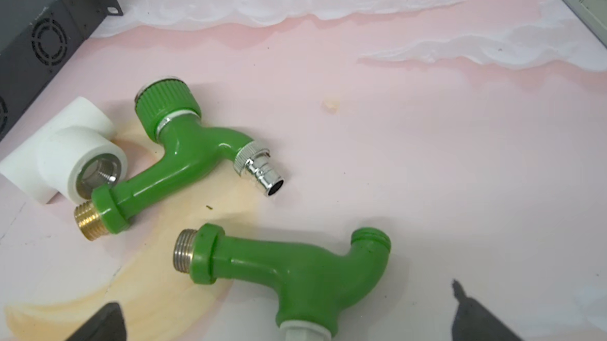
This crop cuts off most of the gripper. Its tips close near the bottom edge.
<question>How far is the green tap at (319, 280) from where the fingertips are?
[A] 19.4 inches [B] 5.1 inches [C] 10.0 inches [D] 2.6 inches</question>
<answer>[D] 2.6 inches</answer>
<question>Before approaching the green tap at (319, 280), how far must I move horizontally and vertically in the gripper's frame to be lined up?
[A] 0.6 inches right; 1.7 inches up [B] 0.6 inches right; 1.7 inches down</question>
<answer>[B] 0.6 inches right; 1.7 inches down</answer>
